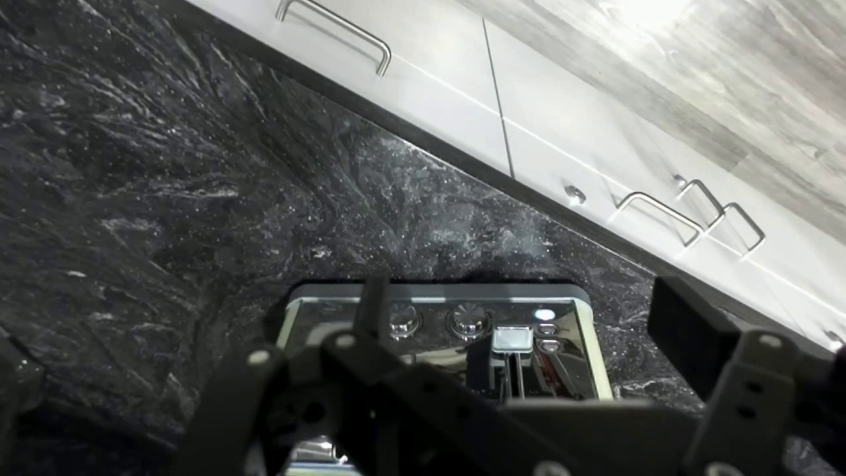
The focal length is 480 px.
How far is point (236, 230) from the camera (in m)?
0.417
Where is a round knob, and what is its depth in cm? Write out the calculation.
Pixel: (404, 321)
Edge pixels: (405, 303), (405, 338)
Span in the image = 338 - 303 = 35 px
Actual span ≈ 2.8 cm
Depth = focal length * actual span / span in the image = 480 * 2.8 / 35 = 38.4 cm
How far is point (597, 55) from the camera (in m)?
1.149
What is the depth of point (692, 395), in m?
0.526
